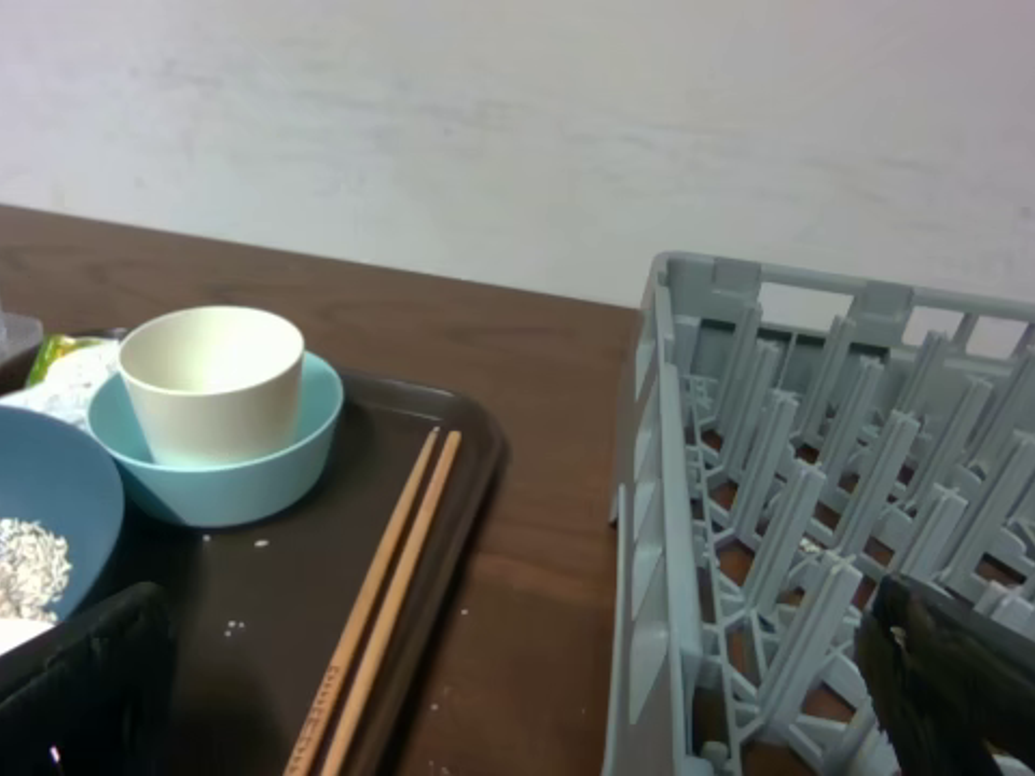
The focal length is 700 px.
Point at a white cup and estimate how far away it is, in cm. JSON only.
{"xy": [214, 356], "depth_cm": 33.0}
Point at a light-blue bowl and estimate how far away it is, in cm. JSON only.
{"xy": [214, 496], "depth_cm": 30.1}
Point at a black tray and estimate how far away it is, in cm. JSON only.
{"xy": [281, 585], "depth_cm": 30.6}
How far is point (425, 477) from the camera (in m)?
0.374
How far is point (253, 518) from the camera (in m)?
0.322
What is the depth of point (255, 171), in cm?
62.2
